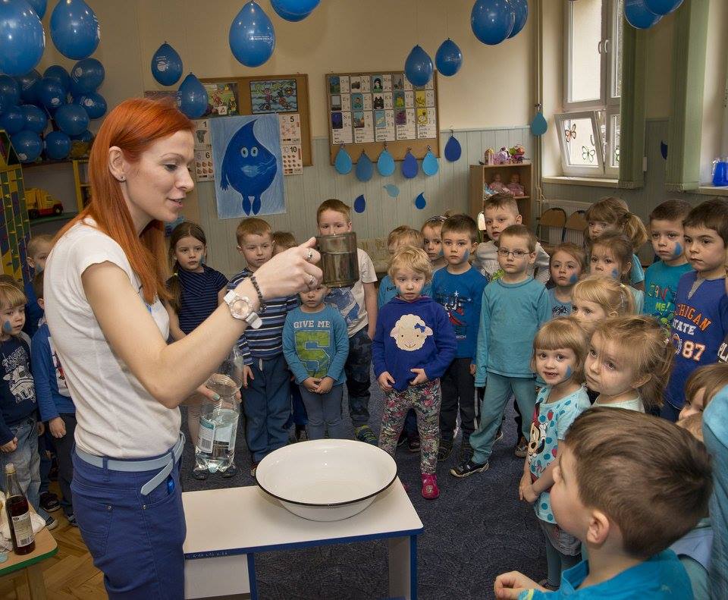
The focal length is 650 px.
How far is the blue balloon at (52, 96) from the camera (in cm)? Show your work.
Edges: (52, 77), (52, 111)
True size ≈ 27.6 cm
Apparent size = 111 − 77 = 34 px
Depth = focal length × true size / apparent size = 650 × 27.6 / 34 = 527.6 cm
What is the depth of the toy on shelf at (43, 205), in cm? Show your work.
Edges: (25, 203), (61, 203)
True size ≈ 31.5 cm
Apparent size = 61 − 25 = 36 px
Depth = focal length × true size / apparent size = 650 × 31.5 / 36 = 568.8 cm
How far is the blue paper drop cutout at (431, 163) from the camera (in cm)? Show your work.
Edges: (430, 150), (430, 176)
True size ≈ 28.1 cm
Apparent size = 176 − 150 = 26 px
Depth = focal length × true size / apparent size = 650 × 28.1 / 26 = 702.5 cm
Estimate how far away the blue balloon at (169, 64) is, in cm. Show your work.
Edges: (166, 42), (166, 86)
True size ≈ 36.2 cm
Apparent size = 86 − 42 = 44 px
Depth = focal length × true size / apparent size = 650 × 36.2 / 44 = 534.8 cm
